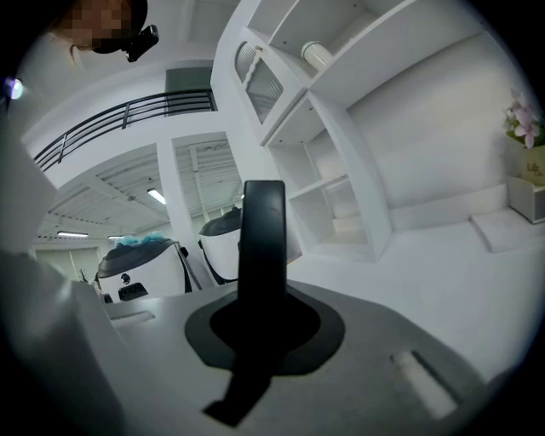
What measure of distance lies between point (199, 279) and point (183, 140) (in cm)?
179.7

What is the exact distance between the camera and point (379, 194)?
0.333 m

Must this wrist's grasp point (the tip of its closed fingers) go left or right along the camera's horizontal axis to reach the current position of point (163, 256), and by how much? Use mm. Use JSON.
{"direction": "left", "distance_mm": 568}

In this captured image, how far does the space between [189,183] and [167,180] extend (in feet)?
6.855

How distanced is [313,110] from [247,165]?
1.110 metres

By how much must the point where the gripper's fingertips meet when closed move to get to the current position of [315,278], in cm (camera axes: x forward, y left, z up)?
(21.7, -13.1, -12.3)

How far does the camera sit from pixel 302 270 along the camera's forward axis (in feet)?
1.300

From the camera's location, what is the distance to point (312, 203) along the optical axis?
0.549m

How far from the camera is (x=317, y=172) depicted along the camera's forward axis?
1.970ft

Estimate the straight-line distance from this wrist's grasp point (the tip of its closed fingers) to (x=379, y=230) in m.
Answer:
0.357

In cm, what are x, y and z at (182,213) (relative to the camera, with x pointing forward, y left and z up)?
(126.6, 97.5, 2.3)

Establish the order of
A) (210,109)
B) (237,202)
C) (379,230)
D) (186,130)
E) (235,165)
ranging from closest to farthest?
(379,230) < (186,130) < (210,109) < (235,165) < (237,202)

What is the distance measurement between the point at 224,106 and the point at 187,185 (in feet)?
7.916

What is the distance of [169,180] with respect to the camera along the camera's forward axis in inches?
48.63

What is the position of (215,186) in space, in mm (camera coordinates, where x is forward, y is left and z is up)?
(3947, 1810, 959)

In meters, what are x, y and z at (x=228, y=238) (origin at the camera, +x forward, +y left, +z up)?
(0.742, 0.251, -0.136)

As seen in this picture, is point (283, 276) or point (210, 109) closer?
point (283, 276)

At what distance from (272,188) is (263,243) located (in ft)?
0.126

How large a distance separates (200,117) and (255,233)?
227.4 cm

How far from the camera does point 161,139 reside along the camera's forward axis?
1217mm

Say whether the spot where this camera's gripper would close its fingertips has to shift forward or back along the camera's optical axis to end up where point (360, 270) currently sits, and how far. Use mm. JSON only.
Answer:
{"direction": "forward", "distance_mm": 165}

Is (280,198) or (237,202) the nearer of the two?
(280,198)

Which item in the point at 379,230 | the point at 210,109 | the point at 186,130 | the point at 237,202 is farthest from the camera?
the point at 237,202

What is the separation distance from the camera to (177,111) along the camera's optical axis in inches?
58.66

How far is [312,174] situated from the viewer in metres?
0.581

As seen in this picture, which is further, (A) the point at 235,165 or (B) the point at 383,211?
(A) the point at 235,165

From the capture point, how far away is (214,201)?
4753 mm
